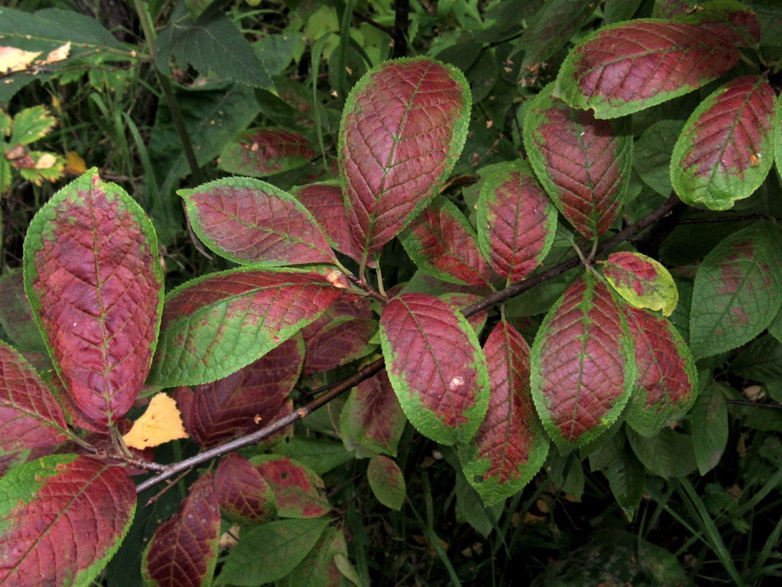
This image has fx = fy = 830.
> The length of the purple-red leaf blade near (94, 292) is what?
About 76 mm.
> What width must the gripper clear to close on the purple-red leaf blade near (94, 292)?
Around 40 mm across.
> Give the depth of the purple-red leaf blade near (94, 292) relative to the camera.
The camera is 257 mm from the purple-red leaf blade near (94, 292).
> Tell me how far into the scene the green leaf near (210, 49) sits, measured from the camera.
Looks like 447 mm.
